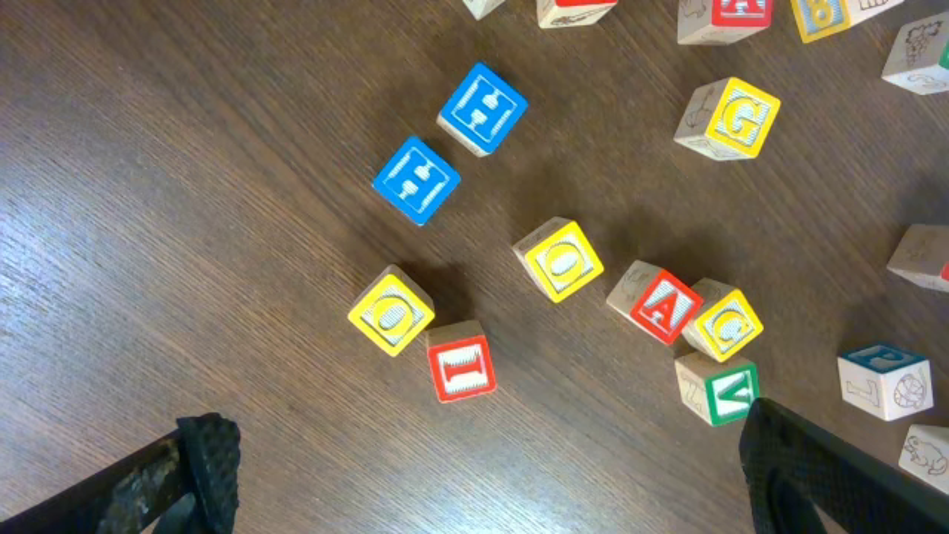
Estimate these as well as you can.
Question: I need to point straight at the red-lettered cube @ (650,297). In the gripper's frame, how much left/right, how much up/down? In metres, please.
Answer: Right: 0.089 m; down: 0.048 m.

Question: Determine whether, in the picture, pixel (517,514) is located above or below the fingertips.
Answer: Below.

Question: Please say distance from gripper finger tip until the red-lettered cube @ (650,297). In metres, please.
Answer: ~0.174 m.

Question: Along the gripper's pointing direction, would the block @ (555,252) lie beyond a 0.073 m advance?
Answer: Yes.

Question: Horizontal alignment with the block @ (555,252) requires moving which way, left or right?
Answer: Right.

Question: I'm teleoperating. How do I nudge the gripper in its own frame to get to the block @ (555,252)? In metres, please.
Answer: Right: 0.039 m; down: 0.024 m; forward: 0.143 m.

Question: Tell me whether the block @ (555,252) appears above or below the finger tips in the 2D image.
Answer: Above.

